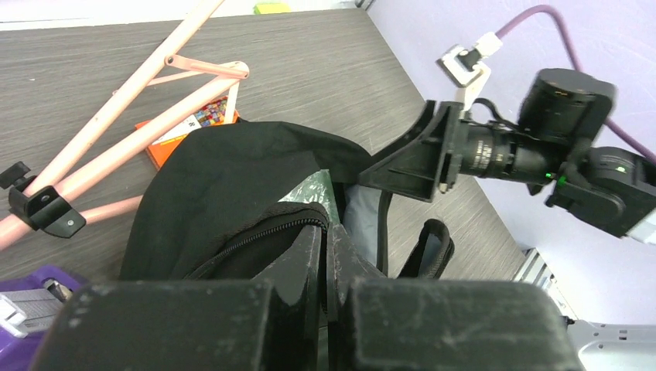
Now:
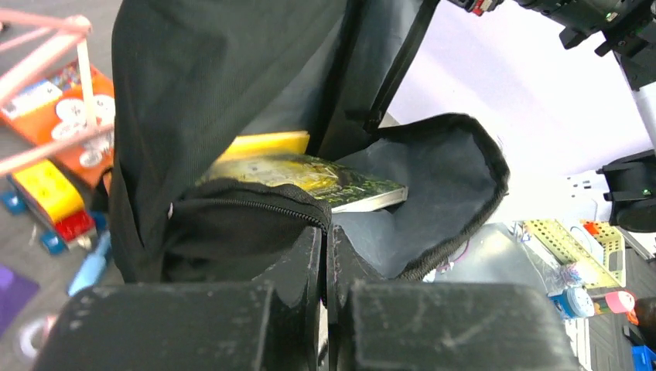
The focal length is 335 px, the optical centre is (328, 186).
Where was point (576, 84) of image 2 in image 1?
out of view
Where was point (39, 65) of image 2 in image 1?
[191, 107]
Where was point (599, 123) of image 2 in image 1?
out of view
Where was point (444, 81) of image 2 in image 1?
hidden
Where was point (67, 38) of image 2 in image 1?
[224, 82]
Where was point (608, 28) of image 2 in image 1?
moved
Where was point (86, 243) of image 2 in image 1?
hidden
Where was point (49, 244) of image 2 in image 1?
hidden
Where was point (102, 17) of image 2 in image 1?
[250, 54]
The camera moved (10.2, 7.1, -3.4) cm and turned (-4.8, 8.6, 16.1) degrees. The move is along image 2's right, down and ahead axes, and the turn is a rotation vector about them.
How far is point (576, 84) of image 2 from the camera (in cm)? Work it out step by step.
Match in image 1: out of view, so can't triangulate
Estimated depth ≈ 66.0 cm
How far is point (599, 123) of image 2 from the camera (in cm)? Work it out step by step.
Match in image 1: out of view, so can't triangulate
Estimated depth ≈ 68.1 cm
